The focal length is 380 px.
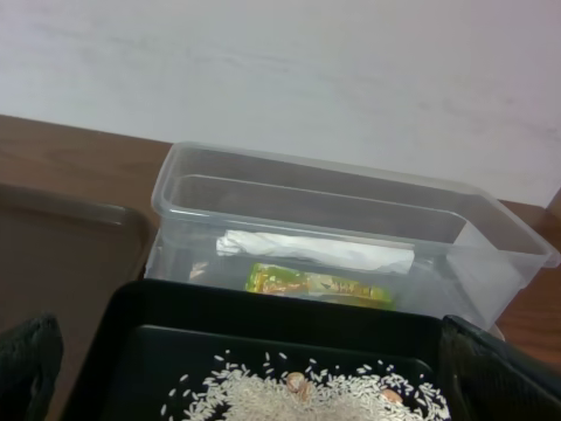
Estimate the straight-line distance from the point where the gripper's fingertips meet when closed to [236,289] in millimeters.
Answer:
226

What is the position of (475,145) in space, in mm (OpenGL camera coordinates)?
(312, 105, -642)

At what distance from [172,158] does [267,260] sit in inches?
4.83

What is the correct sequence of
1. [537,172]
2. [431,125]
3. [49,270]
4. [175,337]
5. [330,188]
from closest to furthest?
1. [175,337]
2. [49,270]
3. [330,188]
4. [431,125]
5. [537,172]

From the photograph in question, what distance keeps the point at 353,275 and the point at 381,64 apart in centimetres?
37.8

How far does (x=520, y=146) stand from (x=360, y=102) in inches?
10.93

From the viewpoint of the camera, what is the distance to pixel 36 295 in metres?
0.28

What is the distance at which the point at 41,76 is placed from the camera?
533mm

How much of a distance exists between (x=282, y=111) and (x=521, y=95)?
361 millimetres

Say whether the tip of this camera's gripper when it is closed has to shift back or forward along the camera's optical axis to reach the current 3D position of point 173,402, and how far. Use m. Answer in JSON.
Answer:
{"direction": "forward", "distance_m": 0.148}

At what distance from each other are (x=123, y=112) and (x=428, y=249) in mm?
487

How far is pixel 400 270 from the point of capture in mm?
306

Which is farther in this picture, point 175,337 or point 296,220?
point 296,220

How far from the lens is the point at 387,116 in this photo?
0.60 metres

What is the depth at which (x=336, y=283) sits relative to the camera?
1.035 feet

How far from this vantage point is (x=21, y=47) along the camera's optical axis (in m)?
0.51

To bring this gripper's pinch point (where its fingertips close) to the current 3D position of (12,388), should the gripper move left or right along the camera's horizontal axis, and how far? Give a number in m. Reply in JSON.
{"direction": "left", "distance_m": 0.046}

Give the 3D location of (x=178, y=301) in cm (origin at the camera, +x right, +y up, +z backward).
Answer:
(-7.8, -6.9, -28.4)

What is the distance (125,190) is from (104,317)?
24.6 centimetres

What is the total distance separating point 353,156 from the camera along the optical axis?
636 millimetres

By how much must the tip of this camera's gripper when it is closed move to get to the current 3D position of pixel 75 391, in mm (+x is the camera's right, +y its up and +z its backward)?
(-103, -65, -103)

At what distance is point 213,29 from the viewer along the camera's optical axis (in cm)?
52.3

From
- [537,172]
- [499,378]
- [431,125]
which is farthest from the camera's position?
[537,172]

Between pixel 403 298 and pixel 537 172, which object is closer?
pixel 403 298

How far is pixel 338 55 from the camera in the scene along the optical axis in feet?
1.82

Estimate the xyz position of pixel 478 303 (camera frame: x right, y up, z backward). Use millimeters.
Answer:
(164, -78, -333)

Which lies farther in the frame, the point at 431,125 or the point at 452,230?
the point at 431,125
